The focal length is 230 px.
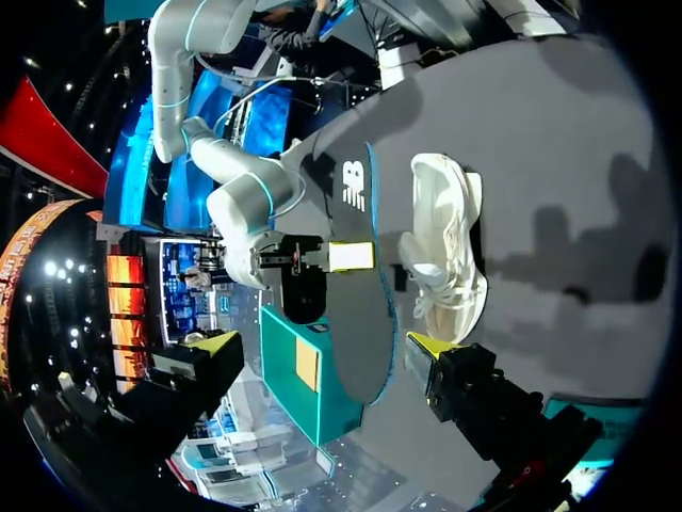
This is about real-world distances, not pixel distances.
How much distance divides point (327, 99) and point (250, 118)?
2.835 feet

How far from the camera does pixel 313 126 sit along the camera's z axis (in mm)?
2218

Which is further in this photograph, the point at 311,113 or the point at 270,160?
the point at 311,113

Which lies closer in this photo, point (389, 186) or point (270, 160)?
point (270, 160)

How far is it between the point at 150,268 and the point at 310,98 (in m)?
5.60

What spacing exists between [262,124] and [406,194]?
2.34 m

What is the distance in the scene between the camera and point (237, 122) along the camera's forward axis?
2.06 metres

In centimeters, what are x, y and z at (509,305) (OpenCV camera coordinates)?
(26.3, 7.5, 25.4)

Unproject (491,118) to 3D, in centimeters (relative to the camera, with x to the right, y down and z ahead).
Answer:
(26.7, -23.0, 25.7)

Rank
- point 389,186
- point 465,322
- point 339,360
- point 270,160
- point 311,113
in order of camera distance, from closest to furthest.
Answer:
point 339,360, point 465,322, point 270,160, point 389,186, point 311,113

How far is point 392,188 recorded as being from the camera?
0.45m

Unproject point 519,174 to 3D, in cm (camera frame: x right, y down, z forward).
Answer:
(28.0, -12.2, 23.7)

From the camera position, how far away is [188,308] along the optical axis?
5.12 meters

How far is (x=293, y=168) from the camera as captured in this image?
84.5cm

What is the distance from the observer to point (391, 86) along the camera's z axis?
0.43 metres

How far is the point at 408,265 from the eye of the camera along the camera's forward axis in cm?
23.1

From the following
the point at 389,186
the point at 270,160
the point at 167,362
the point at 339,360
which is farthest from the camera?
the point at 389,186

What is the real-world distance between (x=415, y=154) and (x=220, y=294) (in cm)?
579.3

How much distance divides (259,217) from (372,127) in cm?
35.6

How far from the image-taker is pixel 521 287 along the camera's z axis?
9.50 inches

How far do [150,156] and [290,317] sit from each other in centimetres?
247.6

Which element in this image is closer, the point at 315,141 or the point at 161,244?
the point at 315,141

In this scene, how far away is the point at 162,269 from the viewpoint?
470.3 centimetres
